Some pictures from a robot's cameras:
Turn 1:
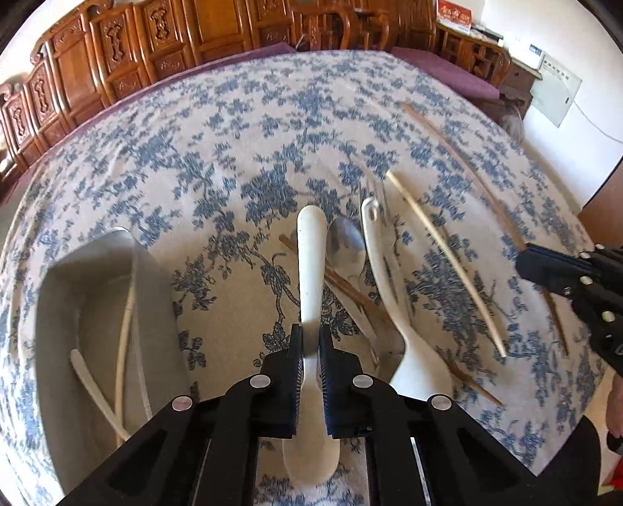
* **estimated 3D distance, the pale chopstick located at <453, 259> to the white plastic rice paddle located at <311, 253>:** 13.2 centimeters
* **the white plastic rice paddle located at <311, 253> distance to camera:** 11.5 centimeters
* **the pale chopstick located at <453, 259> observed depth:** 18.1 centimeters
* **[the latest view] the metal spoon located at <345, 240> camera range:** 19.3 centimeters
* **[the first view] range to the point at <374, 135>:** 27.0 centimeters
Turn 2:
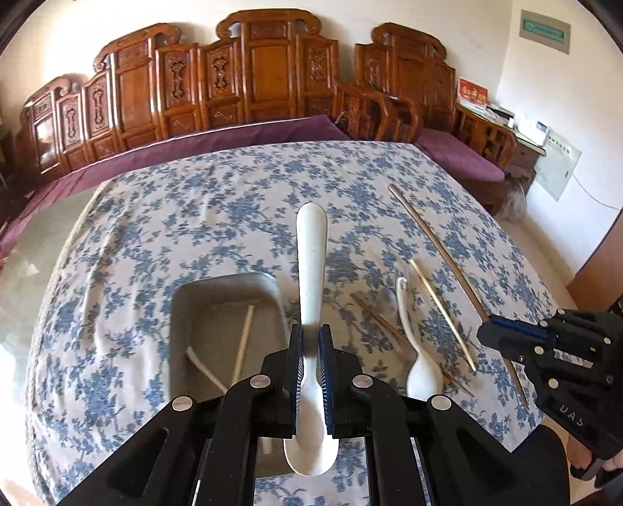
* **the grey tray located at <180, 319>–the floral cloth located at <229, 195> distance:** 29.2 centimeters
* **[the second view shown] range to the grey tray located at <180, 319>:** 25.1 centimeters
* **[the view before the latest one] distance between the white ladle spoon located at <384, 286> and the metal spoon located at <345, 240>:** 4.7 centimeters
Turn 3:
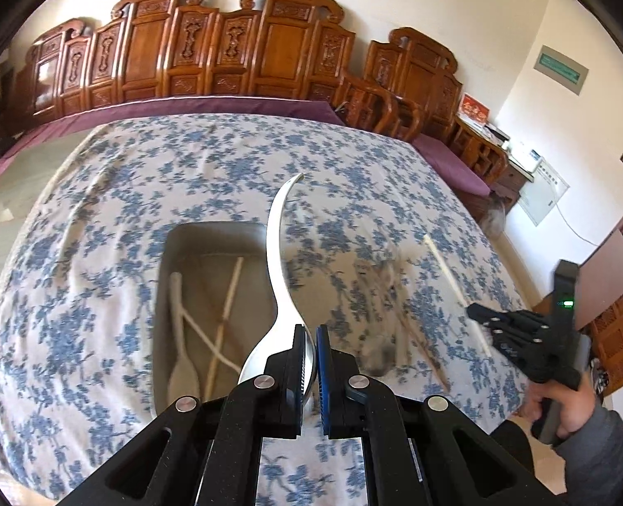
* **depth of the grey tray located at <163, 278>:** 21.3 centimeters
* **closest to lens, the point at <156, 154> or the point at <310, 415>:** the point at <310, 415>
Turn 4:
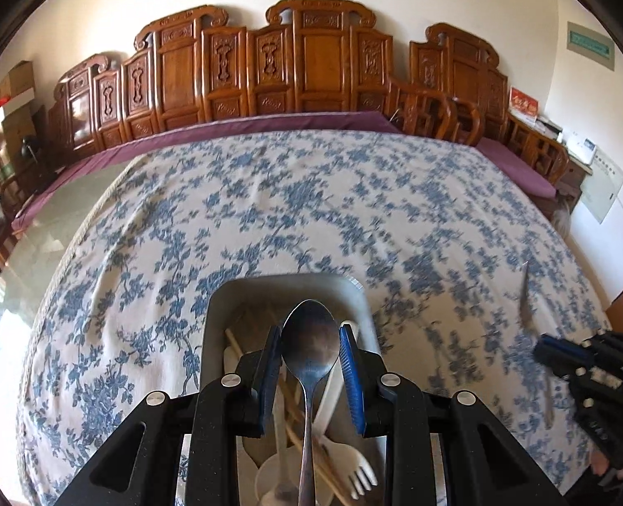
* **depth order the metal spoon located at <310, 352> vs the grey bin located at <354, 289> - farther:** the grey bin
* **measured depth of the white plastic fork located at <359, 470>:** 12.4 centimeters
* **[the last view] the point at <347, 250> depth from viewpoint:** 29.8 centimeters
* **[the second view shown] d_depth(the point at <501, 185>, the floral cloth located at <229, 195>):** 52.9 centimeters
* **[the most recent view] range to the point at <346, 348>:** 9.8 centimeters
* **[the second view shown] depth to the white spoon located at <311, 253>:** 11.5 centimeters
